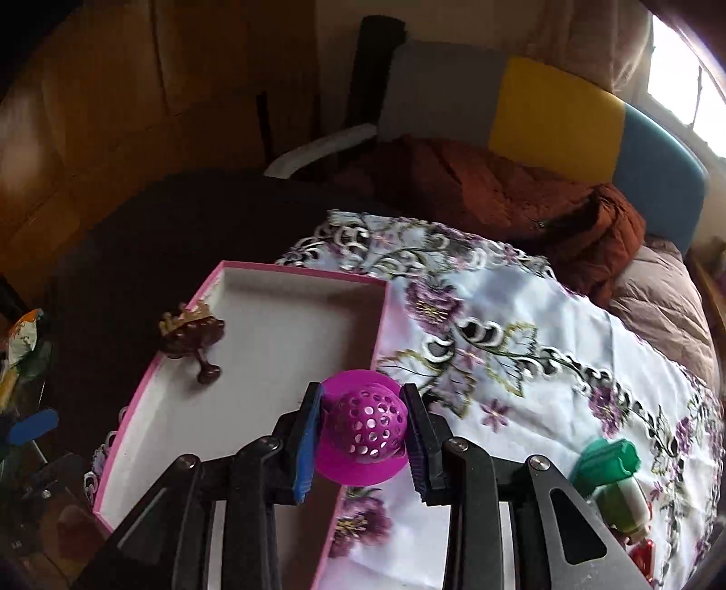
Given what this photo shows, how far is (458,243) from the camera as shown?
32.0 cm

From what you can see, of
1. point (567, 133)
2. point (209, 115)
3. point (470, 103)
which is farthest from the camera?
point (209, 115)

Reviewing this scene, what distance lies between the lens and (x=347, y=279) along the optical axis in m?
0.26

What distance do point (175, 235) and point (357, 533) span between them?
0.48 metres

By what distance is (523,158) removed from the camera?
59.3 centimetres

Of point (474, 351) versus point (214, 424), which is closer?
point (214, 424)

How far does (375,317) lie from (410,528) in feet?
0.59

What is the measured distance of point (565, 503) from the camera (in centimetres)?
4.5

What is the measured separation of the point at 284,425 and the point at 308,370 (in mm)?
141

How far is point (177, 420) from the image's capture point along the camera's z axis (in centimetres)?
19.4

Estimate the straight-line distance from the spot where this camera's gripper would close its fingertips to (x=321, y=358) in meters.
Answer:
0.11

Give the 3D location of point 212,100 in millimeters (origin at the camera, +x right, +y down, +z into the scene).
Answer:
(-530, -771, 659)

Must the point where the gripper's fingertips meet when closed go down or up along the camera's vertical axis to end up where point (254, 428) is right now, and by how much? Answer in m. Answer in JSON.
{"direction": "down", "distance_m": 0.050}

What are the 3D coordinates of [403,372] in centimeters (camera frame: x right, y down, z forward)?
(3.5, 4.6, 23.0)

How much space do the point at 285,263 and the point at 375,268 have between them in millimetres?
106

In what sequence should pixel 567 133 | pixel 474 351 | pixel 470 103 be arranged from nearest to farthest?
pixel 474 351 < pixel 567 133 < pixel 470 103

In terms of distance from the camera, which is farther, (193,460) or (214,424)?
(214,424)

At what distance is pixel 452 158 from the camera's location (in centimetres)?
56.4

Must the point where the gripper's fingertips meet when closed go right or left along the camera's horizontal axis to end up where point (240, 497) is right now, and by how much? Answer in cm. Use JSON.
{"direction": "left", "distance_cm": 2.9}

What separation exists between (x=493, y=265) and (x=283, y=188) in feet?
1.22

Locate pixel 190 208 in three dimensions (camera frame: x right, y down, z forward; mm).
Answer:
(-330, -211, 436)

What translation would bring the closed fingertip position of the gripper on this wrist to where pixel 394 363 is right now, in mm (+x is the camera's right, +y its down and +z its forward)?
(28, 2, 104)

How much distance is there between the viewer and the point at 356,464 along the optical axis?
0.348ft

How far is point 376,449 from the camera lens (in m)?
0.09

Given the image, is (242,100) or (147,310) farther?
(242,100)

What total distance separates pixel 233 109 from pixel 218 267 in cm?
93.1

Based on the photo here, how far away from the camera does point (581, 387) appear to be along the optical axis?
21.4 cm
